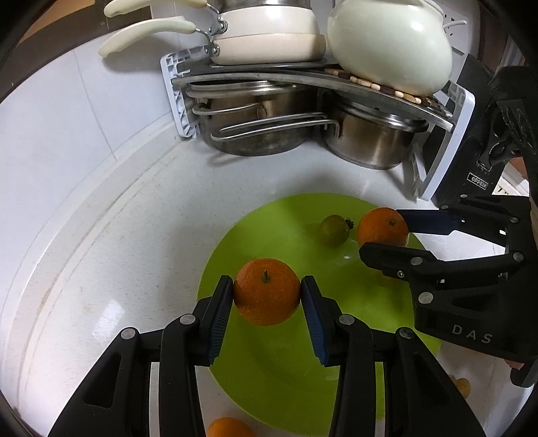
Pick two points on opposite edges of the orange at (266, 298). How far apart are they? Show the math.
Actual size ≈ 3.9 cm
Edges: (266, 257), (266, 326)
Size in pixels = 326 − 257 = 69 px
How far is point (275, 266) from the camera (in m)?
0.110
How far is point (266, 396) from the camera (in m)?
0.109
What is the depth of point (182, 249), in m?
0.204
